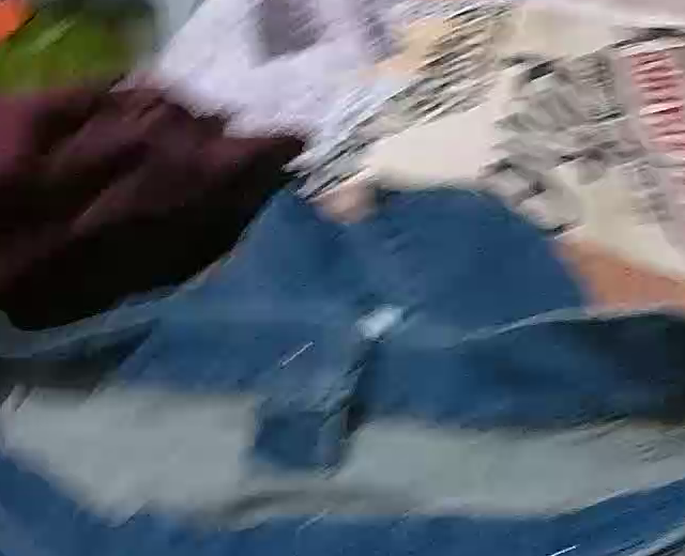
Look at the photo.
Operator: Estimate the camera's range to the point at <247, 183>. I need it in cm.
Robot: roughly 41.5 centimetres
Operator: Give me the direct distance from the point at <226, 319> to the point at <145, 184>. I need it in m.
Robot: roughly 0.098 metres
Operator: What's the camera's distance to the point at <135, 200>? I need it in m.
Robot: roughly 0.351 metres
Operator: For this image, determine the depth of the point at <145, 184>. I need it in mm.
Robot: roughly 351 millimetres
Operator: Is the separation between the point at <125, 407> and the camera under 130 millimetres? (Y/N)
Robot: N
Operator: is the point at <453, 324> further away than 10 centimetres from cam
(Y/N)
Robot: Y
